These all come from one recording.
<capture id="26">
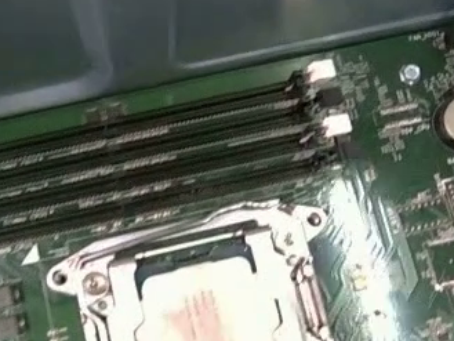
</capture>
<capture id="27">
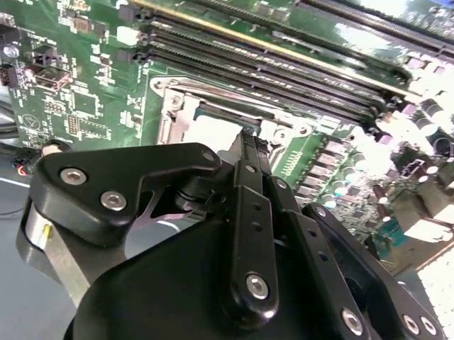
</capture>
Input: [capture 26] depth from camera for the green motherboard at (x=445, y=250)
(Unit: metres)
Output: 0.209 meters
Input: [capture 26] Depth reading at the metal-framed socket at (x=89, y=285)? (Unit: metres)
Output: 0.184 meters
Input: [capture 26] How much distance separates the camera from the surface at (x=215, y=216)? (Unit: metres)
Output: 0.199 meters
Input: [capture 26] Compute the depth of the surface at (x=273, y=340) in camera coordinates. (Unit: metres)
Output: 0.188 meters
